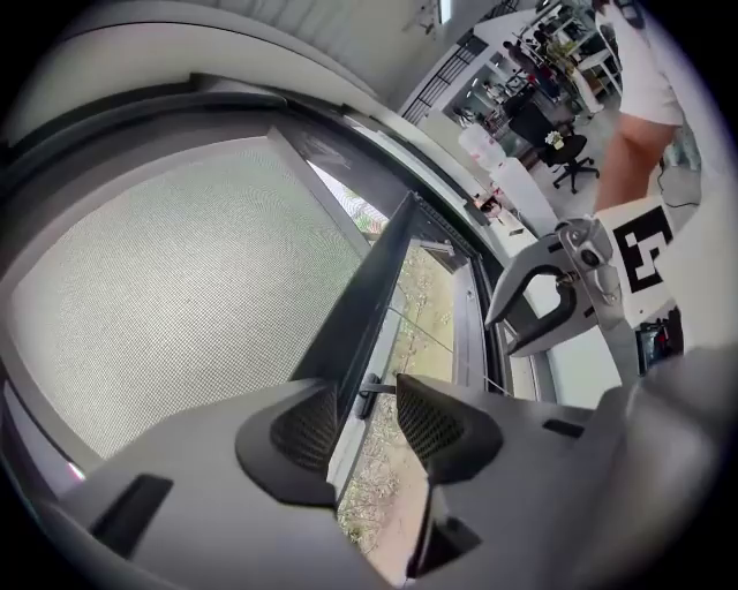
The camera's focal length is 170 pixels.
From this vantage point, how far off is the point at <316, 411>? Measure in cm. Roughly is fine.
9

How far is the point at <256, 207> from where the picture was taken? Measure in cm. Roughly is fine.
35

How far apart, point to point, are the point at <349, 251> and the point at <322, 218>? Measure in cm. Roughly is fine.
14

